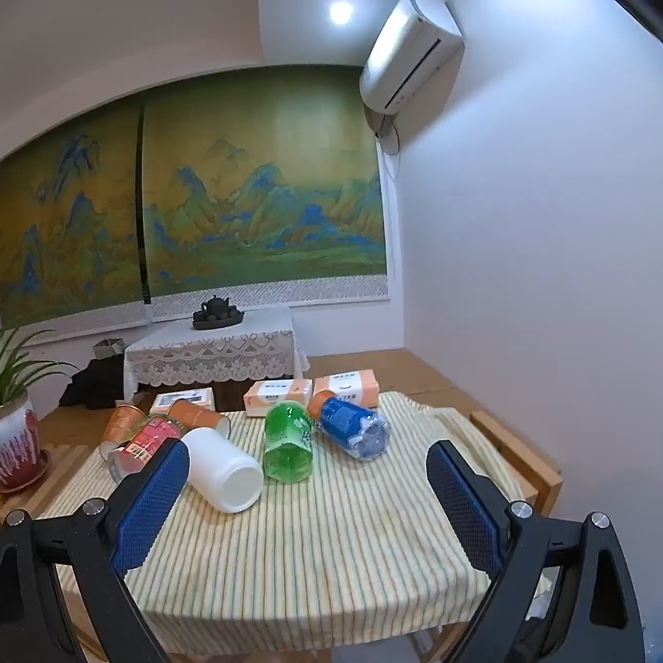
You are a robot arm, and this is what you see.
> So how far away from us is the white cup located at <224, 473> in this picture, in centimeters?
approx. 29.9 centimeters
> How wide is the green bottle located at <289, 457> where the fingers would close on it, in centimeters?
approx. 5.5 centimeters
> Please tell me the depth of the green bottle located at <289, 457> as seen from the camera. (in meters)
approx. 0.360 meters
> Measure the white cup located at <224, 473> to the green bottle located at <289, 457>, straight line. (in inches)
approx. 3.5 inches
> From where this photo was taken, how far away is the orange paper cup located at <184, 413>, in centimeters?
approx. 44.8 centimeters
